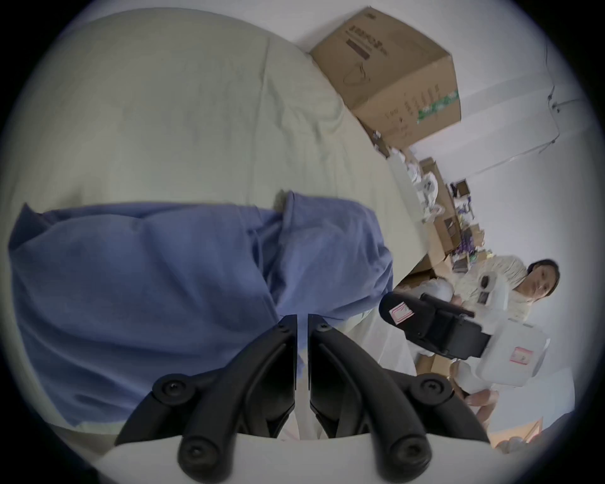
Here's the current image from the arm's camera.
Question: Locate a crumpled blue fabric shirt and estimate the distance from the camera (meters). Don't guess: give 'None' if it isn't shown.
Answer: (158, 279), 0.099 metres

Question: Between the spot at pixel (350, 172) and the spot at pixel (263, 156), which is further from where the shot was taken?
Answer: the spot at pixel (350, 172)

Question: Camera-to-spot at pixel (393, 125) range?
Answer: roughly 0.649 metres

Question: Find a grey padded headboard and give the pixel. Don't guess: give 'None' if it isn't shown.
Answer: None

